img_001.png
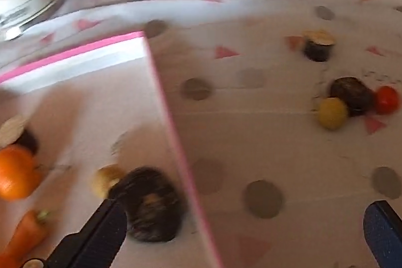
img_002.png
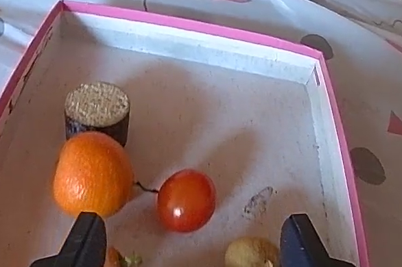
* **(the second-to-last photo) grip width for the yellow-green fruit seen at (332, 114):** 2.8 centimetres
